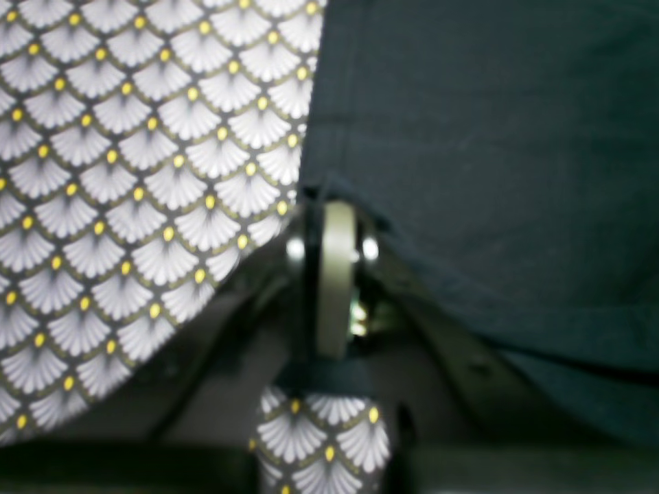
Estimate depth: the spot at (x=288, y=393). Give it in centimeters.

Approximately 19 cm.

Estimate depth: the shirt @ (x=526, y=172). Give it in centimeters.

Approximately 20 cm.

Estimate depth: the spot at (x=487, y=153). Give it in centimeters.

Approximately 20 cm.

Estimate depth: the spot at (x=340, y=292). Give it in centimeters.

Approximately 10 cm.

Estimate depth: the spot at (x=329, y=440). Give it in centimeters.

Approximately 18 cm.

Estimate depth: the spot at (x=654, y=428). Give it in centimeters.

Approximately 18 cm.

